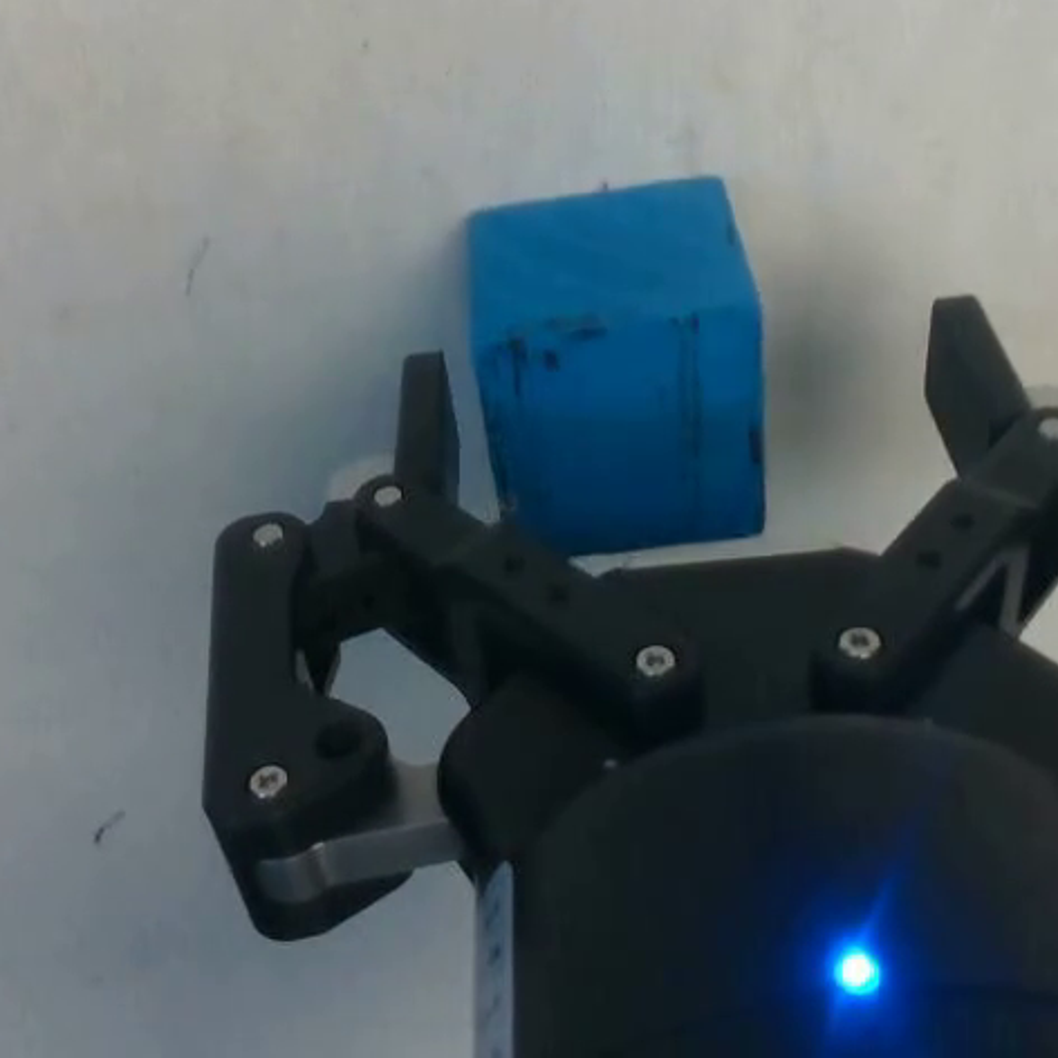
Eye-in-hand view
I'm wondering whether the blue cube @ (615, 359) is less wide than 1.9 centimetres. no
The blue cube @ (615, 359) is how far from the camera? 23 centimetres
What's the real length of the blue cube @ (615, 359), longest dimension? 7 centimetres
